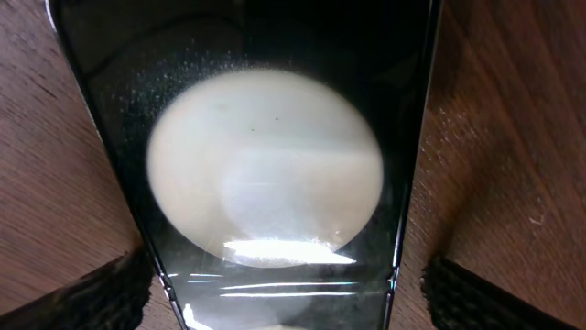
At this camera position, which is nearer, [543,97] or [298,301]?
[543,97]

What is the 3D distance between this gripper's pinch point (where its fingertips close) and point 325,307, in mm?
18

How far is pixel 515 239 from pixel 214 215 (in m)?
0.092

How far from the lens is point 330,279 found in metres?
0.092

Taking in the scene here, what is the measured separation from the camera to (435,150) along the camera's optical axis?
0.078 metres

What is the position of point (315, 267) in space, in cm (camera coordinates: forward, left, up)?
(8.9, -0.7, -3.0)

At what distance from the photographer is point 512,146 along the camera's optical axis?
77 millimetres

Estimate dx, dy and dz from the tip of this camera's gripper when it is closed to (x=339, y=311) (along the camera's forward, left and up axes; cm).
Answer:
(0.4, -1.6, -1.5)

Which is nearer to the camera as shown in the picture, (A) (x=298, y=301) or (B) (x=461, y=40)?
(B) (x=461, y=40)

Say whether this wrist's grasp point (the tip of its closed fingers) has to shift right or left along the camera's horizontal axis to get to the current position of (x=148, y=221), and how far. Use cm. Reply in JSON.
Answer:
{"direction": "left", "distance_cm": 3.9}

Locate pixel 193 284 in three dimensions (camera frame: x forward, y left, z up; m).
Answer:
(0.093, 0.032, -0.037)

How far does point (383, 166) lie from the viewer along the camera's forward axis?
0.242 ft

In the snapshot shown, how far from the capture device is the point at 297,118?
67 mm

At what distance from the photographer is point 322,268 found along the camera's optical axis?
0.089 metres

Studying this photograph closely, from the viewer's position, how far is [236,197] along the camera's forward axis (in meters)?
0.076

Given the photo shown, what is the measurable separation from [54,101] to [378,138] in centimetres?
7.9

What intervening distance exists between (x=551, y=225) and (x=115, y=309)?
128 millimetres

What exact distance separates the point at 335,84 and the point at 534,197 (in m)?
0.069

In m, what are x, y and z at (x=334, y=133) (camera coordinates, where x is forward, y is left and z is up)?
(0.069, -0.009, 0.007)

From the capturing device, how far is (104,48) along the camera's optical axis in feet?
0.204

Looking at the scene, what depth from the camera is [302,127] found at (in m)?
0.068

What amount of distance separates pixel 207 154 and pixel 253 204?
17mm

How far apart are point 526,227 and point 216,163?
0.094m

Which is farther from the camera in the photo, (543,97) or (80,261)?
(80,261)
